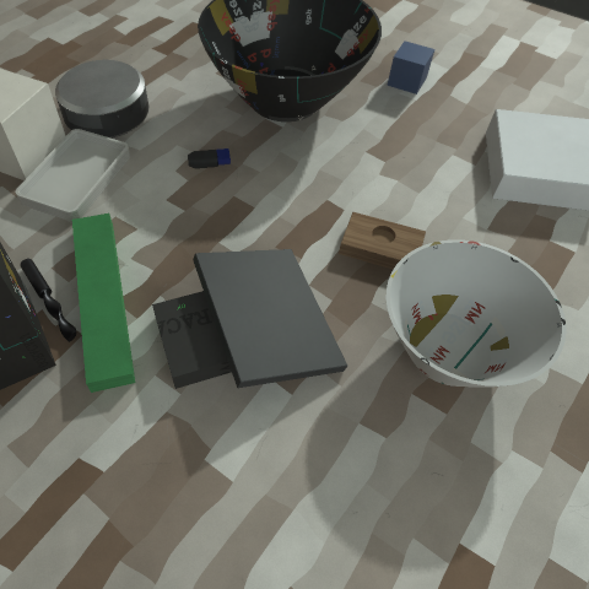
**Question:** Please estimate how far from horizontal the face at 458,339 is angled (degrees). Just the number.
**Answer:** 0

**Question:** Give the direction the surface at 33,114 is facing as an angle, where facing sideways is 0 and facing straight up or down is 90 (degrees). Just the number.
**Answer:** 0

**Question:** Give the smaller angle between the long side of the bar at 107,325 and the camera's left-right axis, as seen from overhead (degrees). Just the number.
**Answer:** 73

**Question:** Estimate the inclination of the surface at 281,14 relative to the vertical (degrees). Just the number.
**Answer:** 29

